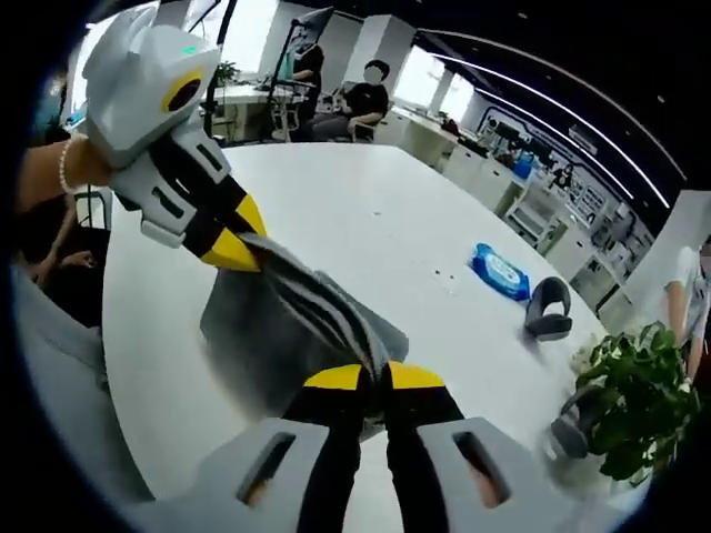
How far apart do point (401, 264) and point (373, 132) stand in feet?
7.043

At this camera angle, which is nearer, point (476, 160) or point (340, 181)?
point (340, 181)

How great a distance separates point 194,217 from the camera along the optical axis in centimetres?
11.9

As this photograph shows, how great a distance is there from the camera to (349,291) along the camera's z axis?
1.168ft

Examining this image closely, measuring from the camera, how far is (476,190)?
7.883 ft

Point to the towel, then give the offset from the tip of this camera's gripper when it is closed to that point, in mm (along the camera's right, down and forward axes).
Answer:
(306, 300), offset (-49, -30, 9)

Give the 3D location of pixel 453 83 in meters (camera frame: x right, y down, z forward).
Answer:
(2.301, -4.691, 4.704)

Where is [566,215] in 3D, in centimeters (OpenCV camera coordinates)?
(213.0, -46.0, 183.1)

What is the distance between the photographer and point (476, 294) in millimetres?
448

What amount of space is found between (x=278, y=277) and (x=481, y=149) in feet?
9.751

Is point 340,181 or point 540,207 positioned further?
point 540,207

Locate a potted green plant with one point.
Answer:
(639, 395)

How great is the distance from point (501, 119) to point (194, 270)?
724.1 cm

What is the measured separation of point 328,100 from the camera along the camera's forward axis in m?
3.375

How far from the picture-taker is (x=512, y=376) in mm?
317

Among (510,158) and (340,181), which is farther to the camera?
(510,158)

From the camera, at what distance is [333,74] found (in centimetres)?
381.9

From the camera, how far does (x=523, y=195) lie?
2.095 metres

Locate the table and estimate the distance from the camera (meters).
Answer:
[367,233], 0.482 meters

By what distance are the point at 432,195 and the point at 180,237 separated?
75.3 centimetres

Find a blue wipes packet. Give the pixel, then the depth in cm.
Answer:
(500, 272), 49.6 cm
